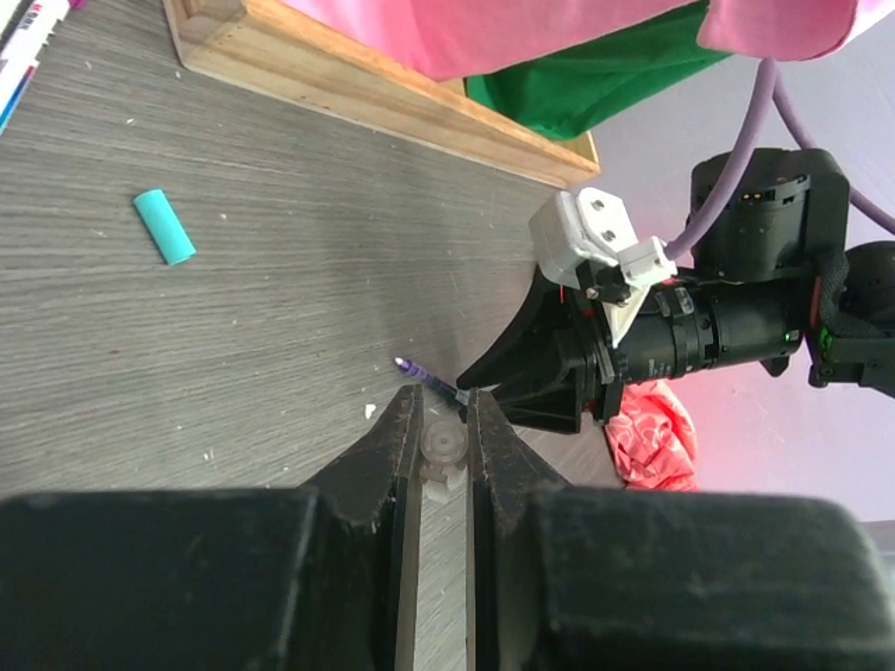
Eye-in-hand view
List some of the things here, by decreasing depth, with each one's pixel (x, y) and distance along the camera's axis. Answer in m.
- pink cloth: [652, 441], 0.639 m
- green cloth: [562, 95], 0.536 m
- wooden tray: [270, 48], 0.265 m
- teal cylinder: [154, 208], 0.225 m

